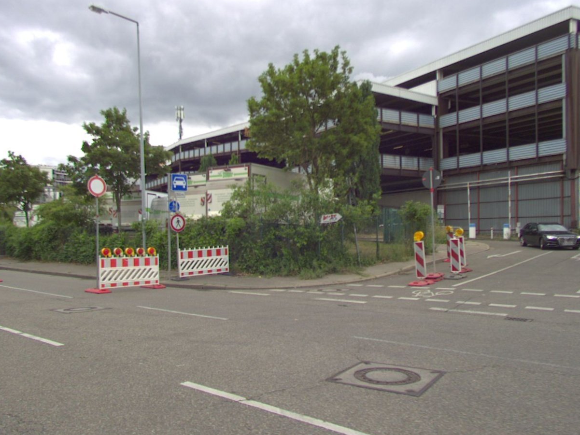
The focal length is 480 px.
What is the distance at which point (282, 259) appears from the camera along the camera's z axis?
1705 centimetres

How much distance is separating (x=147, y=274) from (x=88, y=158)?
969 centimetres

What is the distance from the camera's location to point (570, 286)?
12.9 meters

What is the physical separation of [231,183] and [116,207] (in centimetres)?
1255

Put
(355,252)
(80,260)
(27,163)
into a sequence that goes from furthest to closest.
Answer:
(27,163)
(80,260)
(355,252)

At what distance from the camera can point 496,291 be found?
476 inches

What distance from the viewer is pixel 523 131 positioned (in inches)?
2012

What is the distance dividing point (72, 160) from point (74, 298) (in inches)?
669

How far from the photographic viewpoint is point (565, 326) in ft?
26.5

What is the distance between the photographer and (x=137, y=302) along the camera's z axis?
35.6 ft

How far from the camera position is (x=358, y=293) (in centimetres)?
1241

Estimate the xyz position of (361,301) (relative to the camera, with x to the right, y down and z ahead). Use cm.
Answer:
(164, 187, 1119)

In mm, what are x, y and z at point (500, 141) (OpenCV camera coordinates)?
(21965, -7745, 52369)

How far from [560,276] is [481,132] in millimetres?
37996

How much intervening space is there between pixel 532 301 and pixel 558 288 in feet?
8.18

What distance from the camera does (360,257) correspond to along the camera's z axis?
18.5 metres

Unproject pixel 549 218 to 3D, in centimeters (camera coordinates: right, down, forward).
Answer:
(2014, 15, 3901)

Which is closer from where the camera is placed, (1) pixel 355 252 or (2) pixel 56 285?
(2) pixel 56 285

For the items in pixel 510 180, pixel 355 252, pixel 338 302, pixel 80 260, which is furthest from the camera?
pixel 510 180

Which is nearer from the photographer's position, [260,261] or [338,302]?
[338,302]

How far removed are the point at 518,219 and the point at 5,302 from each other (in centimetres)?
3971

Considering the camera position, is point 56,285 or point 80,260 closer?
point 56,285

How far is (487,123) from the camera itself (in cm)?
4623
